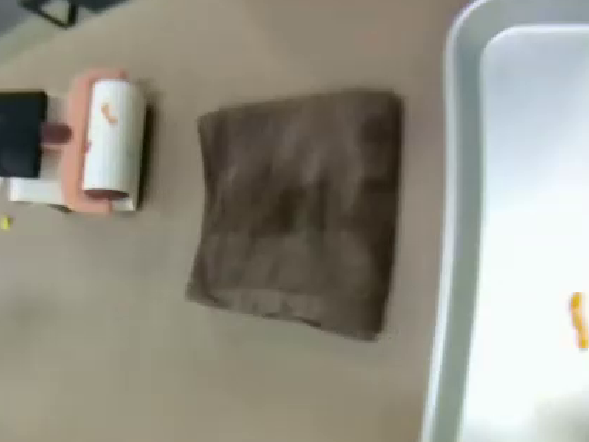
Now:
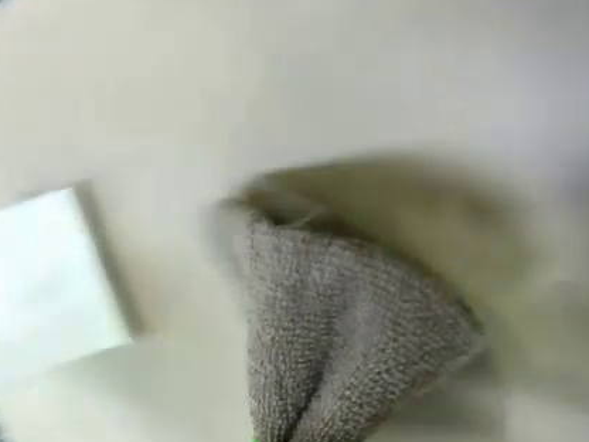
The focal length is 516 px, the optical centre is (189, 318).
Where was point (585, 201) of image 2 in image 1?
[424, 106]
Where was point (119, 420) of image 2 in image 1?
[87, 284]
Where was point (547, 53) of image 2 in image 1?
[417, 43]
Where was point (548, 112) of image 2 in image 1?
[412, 68]
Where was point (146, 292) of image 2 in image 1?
[161, 168]
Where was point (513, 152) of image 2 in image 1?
[392, 84]
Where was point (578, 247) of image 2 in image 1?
[418, 128]
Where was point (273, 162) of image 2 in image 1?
[274, 87]
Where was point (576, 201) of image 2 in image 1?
[420, 107]
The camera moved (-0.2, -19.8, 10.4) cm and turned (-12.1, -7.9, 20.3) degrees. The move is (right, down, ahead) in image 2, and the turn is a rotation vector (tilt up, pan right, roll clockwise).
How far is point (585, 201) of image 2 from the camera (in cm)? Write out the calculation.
In image 1: (424, 106)
Lens distortion: too large to triangulate
Depth by eye: about 11.9 cm
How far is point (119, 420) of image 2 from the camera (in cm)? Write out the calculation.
In image 1: (87, 284)
Lens distortion: small
Without the rotation = (87, 284) rotated by (12.1, 7.9, -20.3) degrees = (131, 201)
Shift in y = 201 - 420 = -219 px
Pixels from centre = 201 - 318 = -117 px
Depth = (focal length * move down - pixels from centre * move ahead) / shift = (516 * (-19.8) - (-117) * 10.4) / (-219) = (-10216.8 - (-1216.8)) / (-219) = -9000 / (-219) = 41.1 cm
